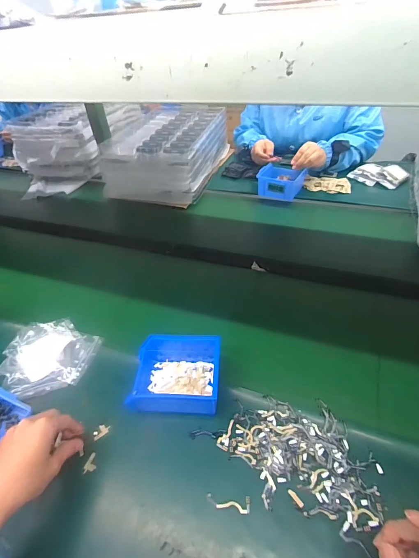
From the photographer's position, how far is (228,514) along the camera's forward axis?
0.391 metres

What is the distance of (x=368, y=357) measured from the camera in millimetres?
536

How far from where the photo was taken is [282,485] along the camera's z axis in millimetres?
405

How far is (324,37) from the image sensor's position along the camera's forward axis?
0.615 feet

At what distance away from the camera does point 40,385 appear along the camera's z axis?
0.528 m

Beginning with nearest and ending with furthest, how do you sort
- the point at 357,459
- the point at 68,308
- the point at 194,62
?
the point at 194,62 → the point at 357,459 → the point at 68,308

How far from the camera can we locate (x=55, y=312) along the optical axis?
68.7 cm

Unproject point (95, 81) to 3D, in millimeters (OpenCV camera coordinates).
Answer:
(-93, -160, 253)

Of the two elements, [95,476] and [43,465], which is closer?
[43,465]

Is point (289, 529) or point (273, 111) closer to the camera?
point (289, 529)

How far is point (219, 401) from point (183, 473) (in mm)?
109

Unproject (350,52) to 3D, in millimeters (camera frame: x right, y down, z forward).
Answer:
(85, -136, 188)

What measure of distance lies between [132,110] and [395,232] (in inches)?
44.16

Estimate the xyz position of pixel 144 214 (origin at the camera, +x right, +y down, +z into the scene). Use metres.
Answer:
(-0.217, -0.217, 1.050)

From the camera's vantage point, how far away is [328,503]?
15.27 inches

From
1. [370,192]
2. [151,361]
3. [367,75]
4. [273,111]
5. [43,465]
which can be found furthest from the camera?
[273,111]

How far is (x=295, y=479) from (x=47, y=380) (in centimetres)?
42.0

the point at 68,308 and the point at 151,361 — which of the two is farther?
the point at 68,308

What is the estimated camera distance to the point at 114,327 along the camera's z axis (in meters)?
0.682

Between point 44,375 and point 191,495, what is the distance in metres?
0.316

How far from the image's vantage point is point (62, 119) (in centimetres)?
110.5

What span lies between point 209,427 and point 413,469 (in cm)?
27.1

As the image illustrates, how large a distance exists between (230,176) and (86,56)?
0.886 m
